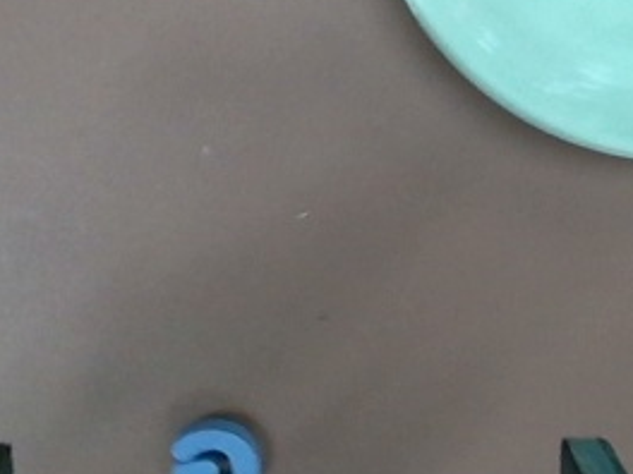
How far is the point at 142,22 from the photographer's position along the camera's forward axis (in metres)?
0.297

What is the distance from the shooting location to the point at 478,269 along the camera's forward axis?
0.317 meters

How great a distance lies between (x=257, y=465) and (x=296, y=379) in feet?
0.109

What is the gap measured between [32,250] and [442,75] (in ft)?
0.498

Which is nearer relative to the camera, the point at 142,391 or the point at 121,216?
the point at 121,216

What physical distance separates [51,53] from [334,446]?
0.168 metres

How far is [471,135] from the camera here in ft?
0.992

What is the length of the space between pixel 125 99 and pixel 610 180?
6.40 inches

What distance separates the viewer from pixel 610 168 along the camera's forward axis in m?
0.304

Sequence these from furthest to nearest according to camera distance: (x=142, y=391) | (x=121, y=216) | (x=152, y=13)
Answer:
1. (x=142, y=391)
2. (x=121, y=216)
3. (x=152, y=13)

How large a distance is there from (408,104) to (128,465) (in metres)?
0.166

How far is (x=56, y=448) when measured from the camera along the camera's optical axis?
1.144ft

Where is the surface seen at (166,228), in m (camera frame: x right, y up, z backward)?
(-0.051, 0.004, -0.319)

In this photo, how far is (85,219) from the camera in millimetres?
320

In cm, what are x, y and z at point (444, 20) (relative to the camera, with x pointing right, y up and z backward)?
(3.9, 6.7, -27.9)

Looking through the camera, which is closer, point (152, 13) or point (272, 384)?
point (152, 13)

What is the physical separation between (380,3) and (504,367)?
5.24 inches

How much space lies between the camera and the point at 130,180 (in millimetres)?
315

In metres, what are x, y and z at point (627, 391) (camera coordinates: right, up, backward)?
(0.109, -0.053, -0.329)

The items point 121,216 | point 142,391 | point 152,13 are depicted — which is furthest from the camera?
point 142,391

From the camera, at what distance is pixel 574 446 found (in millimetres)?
147

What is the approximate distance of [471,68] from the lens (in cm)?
28.2

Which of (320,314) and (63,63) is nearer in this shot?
(63,63)
